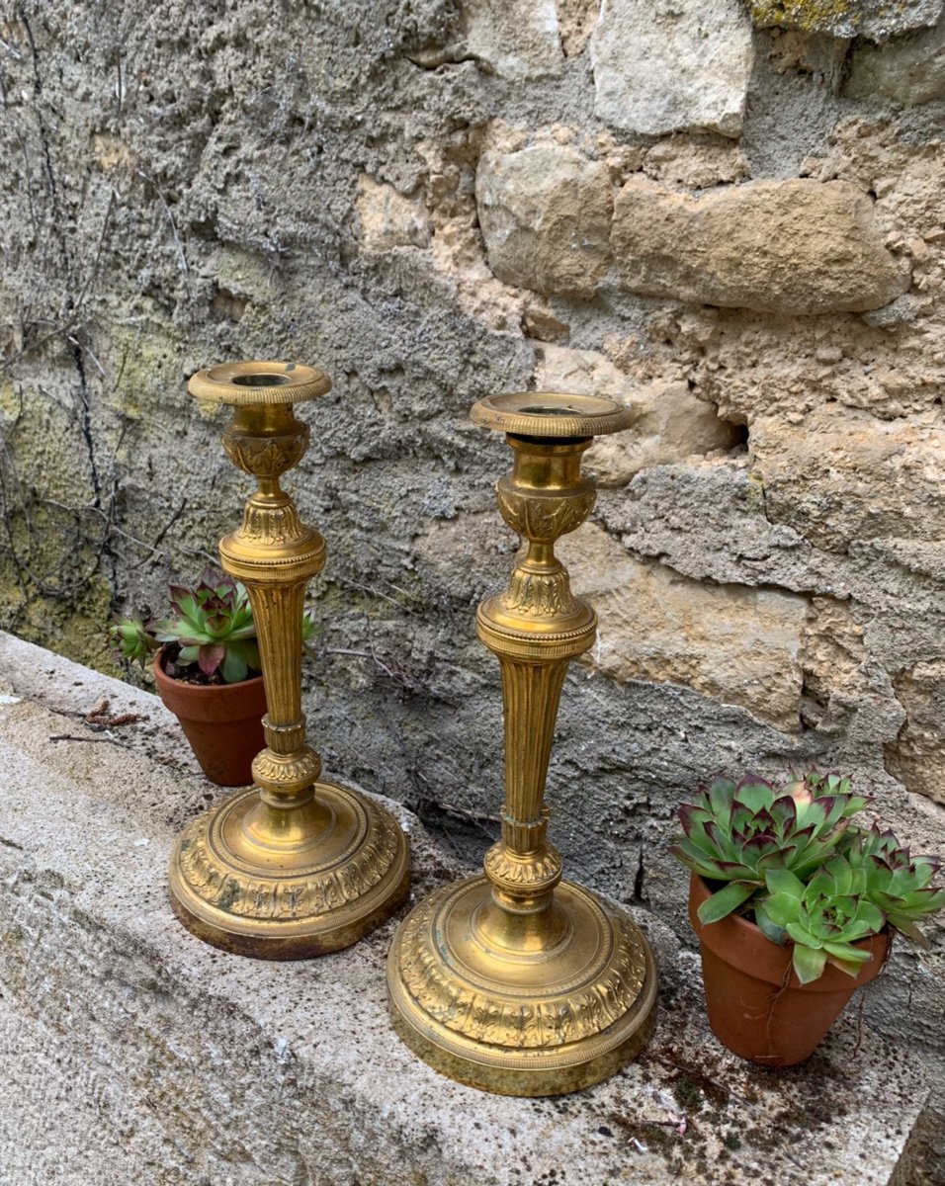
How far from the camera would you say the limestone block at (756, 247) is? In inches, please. approx. 25.5 inches
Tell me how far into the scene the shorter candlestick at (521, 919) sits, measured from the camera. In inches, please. approx. 26.1 inches
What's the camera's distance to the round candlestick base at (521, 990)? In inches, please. approx. 25.2 inches
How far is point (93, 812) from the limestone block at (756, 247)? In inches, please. approx. 18.7 inches
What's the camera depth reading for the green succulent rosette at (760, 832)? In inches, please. approx. 24.5 inches
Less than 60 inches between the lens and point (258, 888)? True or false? true
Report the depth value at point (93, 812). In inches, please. approx. 31.8 inches
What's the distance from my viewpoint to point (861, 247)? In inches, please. approx. 24.7 inches
